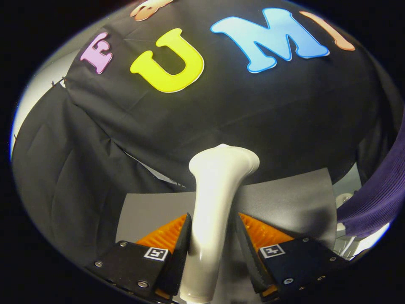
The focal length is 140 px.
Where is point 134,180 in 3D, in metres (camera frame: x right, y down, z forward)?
(-0.433, 0.197, 0.782)

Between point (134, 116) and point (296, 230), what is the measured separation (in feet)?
2.566

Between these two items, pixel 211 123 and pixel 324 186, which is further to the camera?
pixel 211 123

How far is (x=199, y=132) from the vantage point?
629 mm

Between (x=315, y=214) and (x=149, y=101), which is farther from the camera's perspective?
(x=149, y=101)

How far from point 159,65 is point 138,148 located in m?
0.553

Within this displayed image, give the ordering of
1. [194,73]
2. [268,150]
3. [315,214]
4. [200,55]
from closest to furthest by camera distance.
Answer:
1. [315,214]
2. [200,55]
3. [194,73]
4. [268,150]

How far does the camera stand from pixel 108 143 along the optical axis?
0.734 meters

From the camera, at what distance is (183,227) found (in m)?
0.107

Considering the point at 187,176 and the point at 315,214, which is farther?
the point at 187,176

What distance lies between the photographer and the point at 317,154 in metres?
0.482

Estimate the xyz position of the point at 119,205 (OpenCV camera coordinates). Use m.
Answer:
(-0.557, 0.396, 0.730)

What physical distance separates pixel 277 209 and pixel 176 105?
0.593m

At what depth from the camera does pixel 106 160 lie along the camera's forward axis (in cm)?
71.8

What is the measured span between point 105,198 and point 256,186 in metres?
0.907

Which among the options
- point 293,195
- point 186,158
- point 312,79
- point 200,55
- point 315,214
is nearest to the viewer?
point 315,214

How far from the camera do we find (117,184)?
74.4 cm

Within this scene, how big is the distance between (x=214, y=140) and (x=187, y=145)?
149 mm

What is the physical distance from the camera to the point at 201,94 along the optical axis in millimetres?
519

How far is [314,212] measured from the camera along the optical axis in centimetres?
9.8

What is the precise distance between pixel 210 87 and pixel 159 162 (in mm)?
560

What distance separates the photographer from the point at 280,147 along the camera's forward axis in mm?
528

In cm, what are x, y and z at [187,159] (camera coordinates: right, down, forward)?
(-8.1, 4.5, 74.3)
